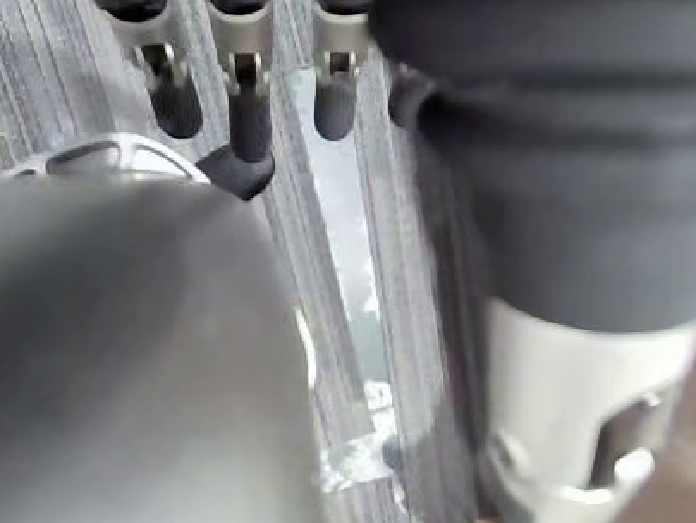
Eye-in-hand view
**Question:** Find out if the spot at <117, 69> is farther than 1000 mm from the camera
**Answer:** no

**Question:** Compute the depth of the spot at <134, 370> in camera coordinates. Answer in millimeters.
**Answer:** about 101 mm

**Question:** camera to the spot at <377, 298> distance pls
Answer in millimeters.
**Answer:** about 641 mm

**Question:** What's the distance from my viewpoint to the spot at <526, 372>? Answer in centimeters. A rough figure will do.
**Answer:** about 7 cm

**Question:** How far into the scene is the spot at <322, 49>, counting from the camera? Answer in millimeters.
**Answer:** about 148 mm

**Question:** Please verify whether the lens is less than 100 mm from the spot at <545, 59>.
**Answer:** yes

